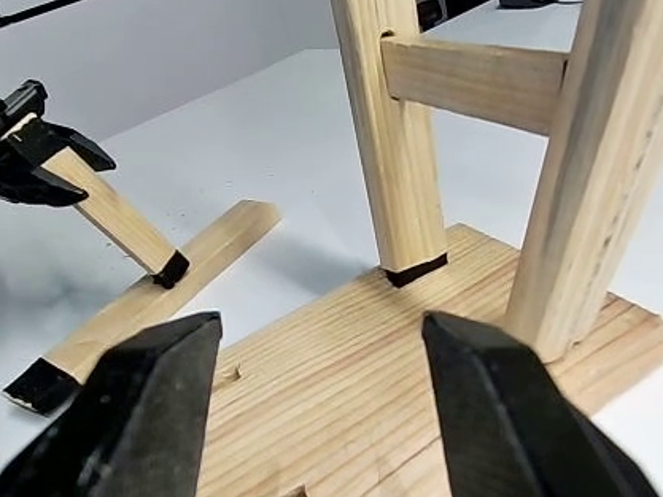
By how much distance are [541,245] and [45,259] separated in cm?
48.3

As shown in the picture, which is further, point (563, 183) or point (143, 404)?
point (563, 183)

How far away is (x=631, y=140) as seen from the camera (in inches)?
5.26

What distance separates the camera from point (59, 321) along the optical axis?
1.262ft

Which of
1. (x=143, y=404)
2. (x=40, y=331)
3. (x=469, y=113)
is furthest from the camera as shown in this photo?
(x=40, y=331)

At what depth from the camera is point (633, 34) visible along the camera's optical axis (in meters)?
0.117

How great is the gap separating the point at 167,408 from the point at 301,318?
0.642 ft

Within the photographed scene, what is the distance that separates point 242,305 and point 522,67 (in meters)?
0.235

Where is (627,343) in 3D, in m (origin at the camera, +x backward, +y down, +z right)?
(-0.195, 0.040, 0.122)

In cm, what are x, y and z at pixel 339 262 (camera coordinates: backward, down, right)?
(-34.3, 1.1, 0.6)

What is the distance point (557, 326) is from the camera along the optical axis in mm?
178

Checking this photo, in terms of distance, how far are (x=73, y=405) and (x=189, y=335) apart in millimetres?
23

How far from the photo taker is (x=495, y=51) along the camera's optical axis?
0.561 ft

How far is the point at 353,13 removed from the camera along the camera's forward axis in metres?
0.218

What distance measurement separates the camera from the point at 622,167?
0.456 feet

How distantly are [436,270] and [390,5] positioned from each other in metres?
0.131

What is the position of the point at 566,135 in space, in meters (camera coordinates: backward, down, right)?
(-0.142, -0.032, 0.068)

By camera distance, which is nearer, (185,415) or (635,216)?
(185,415)

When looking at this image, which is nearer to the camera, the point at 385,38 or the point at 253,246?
the point at 385,38

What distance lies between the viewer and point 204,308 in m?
0.343

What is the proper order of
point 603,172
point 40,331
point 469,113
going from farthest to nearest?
point 40,331 > point 469,113 > point 603,172

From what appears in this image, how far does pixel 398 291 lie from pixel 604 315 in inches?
3.93

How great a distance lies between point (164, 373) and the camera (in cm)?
7.3
